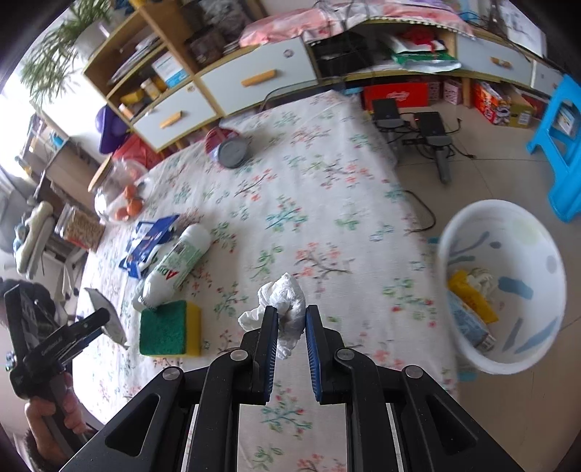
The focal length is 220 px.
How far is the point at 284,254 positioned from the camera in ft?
0.736

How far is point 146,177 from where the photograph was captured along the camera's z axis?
1.330ft

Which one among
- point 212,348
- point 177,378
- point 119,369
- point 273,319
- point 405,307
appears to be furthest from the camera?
point 119,369

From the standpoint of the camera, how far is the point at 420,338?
0.482 ft

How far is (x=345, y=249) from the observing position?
0.203m

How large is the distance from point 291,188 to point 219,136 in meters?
0.172

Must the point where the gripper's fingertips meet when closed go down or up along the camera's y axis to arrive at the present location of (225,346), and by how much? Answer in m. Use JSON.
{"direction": "down", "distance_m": 0.055}

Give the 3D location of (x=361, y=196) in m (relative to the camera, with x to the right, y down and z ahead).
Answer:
(0.072, -0.062, 0.219)

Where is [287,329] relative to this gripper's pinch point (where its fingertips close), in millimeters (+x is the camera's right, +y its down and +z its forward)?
(-3, 4, -10)

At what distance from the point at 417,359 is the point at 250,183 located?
0.277 meters

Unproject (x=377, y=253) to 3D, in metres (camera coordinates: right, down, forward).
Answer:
(0.077, -0.002, 0.190)

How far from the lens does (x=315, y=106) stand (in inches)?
12.49

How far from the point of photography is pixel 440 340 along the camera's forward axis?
140 millimetres

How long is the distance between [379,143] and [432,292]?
0.210 meters

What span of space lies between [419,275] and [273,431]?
0.616 feet

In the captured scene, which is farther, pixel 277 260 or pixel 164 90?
pixel 164 90

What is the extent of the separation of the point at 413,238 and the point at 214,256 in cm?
21.8

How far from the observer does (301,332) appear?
0.399 ft

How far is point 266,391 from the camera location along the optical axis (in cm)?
6.4

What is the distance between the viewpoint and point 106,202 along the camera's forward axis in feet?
0.983

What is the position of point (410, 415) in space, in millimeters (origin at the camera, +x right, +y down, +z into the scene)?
(36, 49, 48)

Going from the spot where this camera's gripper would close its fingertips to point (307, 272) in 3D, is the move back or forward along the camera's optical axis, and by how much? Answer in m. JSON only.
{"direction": "forward", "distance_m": 0.078}

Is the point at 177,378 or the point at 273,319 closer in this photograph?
the point at 177,378

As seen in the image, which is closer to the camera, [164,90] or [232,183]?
[232,183]

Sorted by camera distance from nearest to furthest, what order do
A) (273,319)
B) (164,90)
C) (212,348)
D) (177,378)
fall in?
(177,378)
(273,319)
(212,348)
(164,90)

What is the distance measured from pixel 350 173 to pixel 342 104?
17.2 cm

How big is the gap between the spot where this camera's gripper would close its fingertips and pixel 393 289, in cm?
9.5
